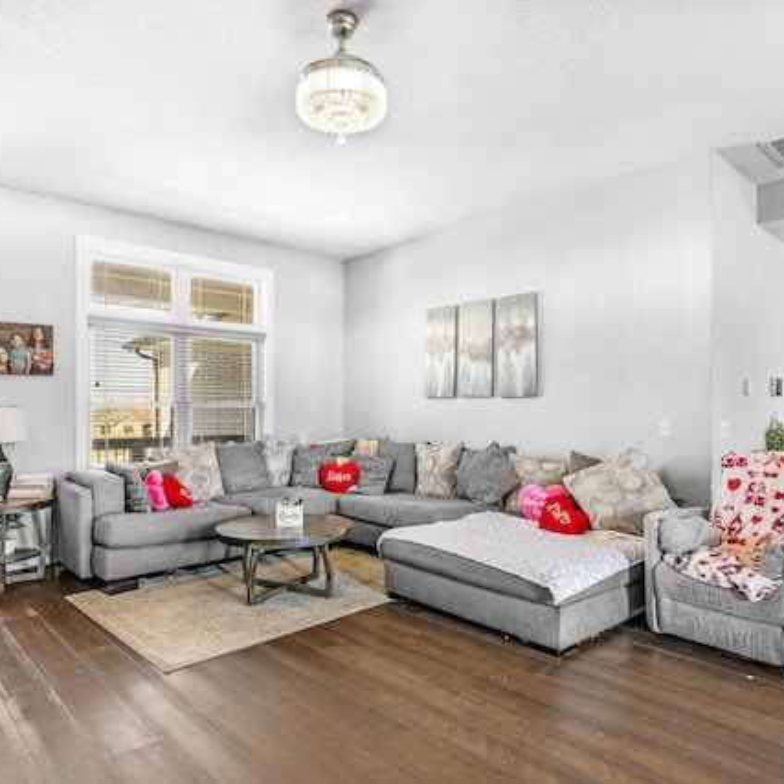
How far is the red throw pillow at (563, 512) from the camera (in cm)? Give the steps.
Endpoints: (537, 520), (589, 520)
True size ≈ 34.3 cm
Size in pixels = 589 − 537 = 52 px
Focal length ≈ 620 px
Depth = focal length × true size ÷ size in pixels = 620 × 34.3 ÷ 52 = 409.0 cm
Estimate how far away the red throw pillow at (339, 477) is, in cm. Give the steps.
Endpoints: (318, 476), (360, 476)
True size ≈ 37.4 cm
Size in pixels = 360 − 318 = 42 px
Depth = focal length × true size ÷ size in pixels = 620 × 37.4 ÷ 42 = 552.1 cm
